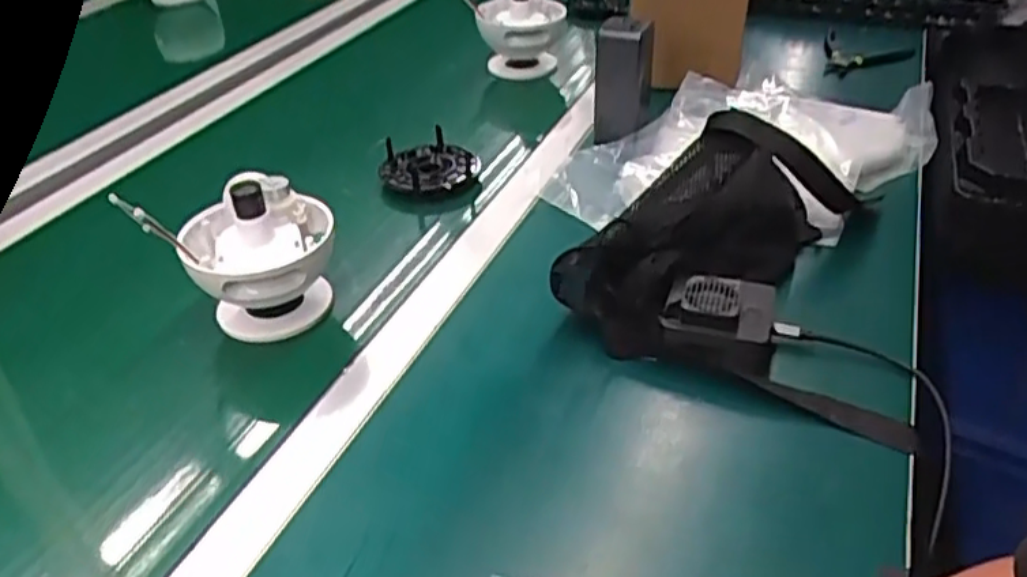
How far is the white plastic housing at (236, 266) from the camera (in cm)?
62.7
